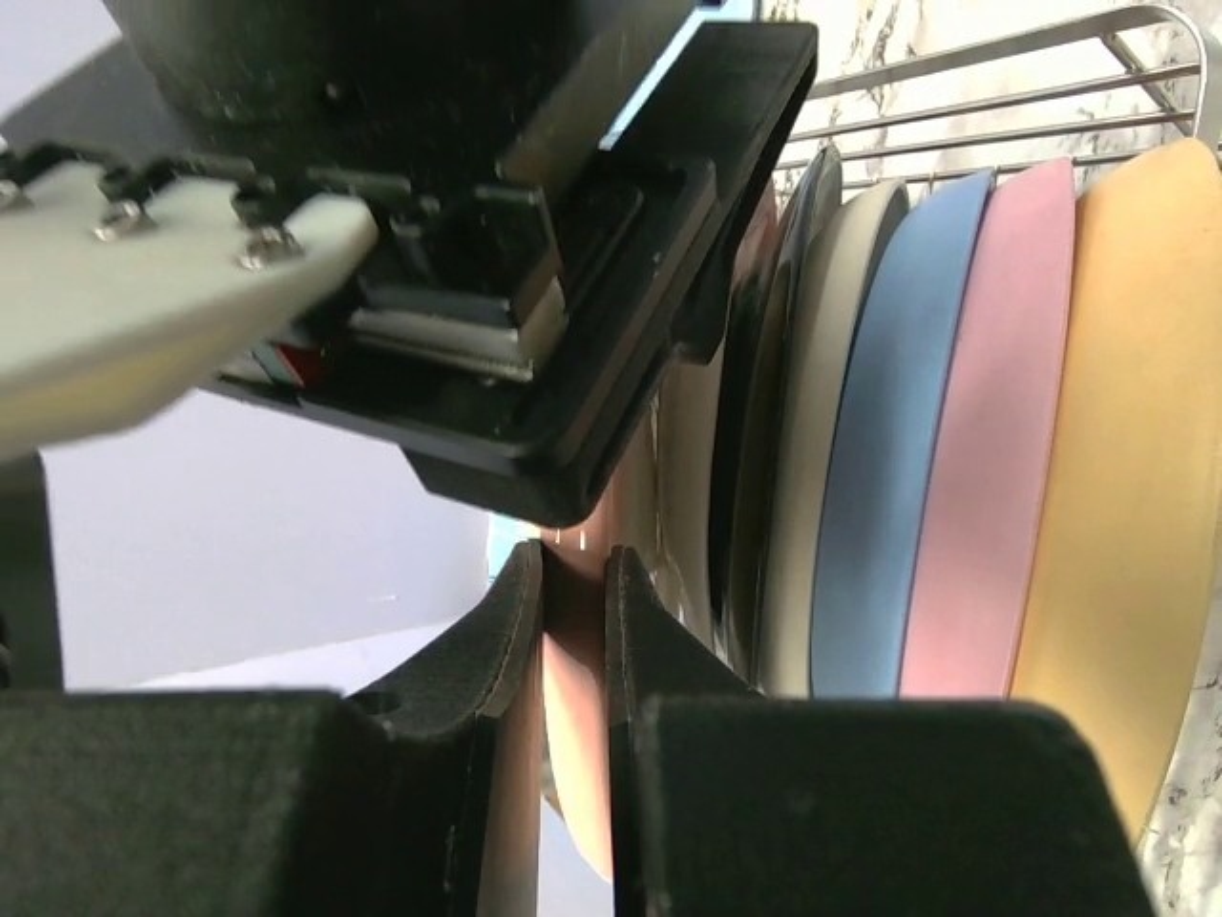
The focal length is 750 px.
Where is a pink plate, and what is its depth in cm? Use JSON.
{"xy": [993, 421], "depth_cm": 15.3}
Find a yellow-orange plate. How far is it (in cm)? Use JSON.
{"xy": [1129, 421], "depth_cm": 13.7}
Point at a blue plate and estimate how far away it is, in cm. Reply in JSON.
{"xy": [898, 438], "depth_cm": 17.0}
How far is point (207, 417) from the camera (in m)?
0.636
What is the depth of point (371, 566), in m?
0.770
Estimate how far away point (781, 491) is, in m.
0.193
